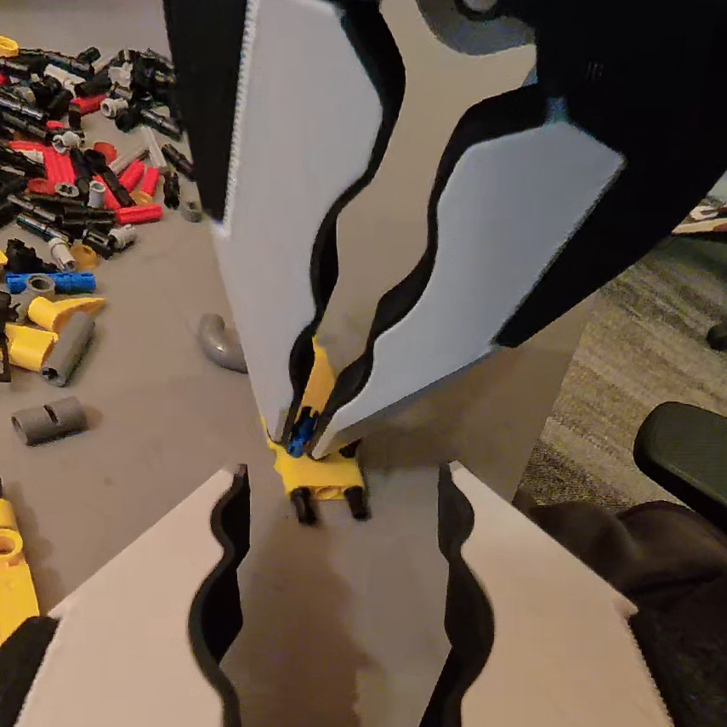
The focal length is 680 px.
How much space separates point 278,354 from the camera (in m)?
0.159

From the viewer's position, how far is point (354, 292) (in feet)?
0.882

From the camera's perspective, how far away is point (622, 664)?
0.260 feet

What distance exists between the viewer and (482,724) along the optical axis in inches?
2.74

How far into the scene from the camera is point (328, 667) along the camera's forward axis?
0.154 metres

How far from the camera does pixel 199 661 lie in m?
0.078

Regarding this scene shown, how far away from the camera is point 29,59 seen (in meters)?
0.283

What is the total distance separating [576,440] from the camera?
1.488 m

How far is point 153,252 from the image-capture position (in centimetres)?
24.2
